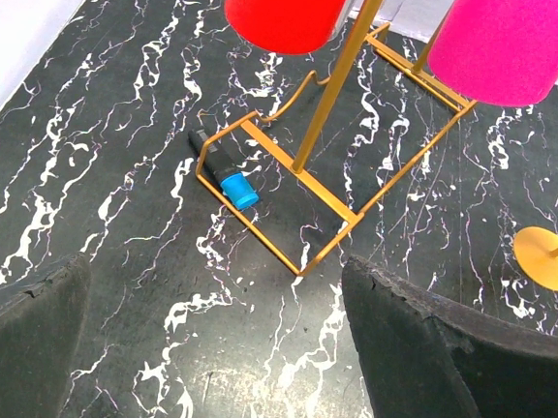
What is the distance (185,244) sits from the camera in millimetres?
388

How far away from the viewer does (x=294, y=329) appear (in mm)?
376

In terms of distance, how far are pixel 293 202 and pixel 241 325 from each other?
0.14 meters

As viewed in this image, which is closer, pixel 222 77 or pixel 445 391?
pixel 445 391

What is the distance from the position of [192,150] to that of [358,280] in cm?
34.0

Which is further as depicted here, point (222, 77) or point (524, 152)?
point (524, 152)

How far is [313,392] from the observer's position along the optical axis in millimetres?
354

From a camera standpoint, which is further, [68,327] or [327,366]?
[327,366]

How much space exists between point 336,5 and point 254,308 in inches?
9.80

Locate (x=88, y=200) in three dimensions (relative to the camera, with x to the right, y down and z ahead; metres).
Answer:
(-0.183, -0.008, 0.383)

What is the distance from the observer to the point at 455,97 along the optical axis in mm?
578

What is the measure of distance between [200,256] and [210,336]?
0.242ft

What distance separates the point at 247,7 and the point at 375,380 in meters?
0.25

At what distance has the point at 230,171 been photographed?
0.42m

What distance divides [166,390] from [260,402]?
7.7 cm

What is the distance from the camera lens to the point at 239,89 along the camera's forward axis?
1.658 ft

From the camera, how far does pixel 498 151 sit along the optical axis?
56.4 cm

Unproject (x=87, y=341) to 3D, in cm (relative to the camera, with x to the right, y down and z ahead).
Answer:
(-15.6, 10.8, 32.3)

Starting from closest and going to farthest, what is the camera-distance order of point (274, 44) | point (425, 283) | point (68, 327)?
point (68, 327) → point (274, 44) → point (425, 283)

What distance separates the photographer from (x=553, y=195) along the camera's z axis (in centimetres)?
54.8

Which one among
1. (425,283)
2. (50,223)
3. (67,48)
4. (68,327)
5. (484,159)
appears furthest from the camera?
(484,159)

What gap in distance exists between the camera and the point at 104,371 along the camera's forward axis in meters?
0.32

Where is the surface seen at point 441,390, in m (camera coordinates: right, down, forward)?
(0.032, 0.036, 0.088)
